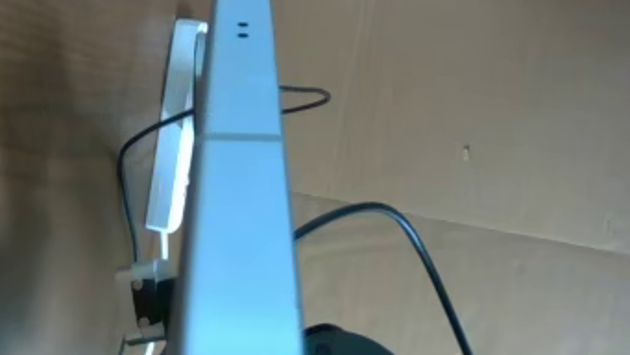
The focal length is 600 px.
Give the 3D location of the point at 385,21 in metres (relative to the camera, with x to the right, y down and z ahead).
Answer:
(0.106, -0.244, 0.956)

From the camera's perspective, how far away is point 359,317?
992 mm

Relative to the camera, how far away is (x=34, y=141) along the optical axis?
323mm

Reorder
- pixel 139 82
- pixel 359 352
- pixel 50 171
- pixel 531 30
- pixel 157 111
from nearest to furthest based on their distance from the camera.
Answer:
pixel 359 352 → pixel 50 171 → pixel 139 82 → pixel 157 111 → pixel 531 30

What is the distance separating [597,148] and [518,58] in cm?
17.3

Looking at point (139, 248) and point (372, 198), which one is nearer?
point (139, 248)

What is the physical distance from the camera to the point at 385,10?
3.132 ft

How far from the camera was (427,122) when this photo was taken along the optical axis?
3.152 ft

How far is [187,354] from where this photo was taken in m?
0.061

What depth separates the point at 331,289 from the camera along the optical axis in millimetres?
994

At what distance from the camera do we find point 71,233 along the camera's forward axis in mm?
401

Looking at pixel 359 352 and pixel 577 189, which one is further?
pixel 577 189

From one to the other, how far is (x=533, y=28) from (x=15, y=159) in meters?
0.817

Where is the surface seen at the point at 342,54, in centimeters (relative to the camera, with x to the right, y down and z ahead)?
(4.1, -19.6, 96.6)

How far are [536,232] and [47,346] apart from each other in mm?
760

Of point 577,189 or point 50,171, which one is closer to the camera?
point 50,171

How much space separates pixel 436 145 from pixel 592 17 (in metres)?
0.282

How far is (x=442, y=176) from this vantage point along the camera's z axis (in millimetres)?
965

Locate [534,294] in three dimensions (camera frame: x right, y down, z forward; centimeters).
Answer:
(32.3, 17.5, 96.6)

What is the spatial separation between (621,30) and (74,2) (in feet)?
2.710

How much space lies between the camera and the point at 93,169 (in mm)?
418

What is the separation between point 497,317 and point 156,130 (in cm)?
66.3

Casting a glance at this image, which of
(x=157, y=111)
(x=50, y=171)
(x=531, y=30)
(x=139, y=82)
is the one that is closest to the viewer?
(x=50, y=171)
